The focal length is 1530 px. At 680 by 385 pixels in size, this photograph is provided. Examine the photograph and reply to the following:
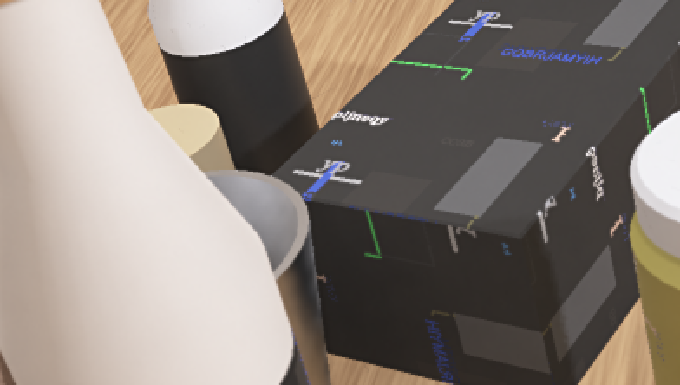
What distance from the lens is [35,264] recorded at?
300mm

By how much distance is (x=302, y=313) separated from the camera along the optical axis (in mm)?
429

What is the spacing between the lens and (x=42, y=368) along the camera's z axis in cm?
30.7

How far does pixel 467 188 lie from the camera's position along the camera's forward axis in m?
0.46

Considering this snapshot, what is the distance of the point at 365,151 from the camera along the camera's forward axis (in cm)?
49.1

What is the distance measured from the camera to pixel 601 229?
472mm

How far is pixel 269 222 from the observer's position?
463 mm

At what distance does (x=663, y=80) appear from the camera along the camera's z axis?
1.620 feet
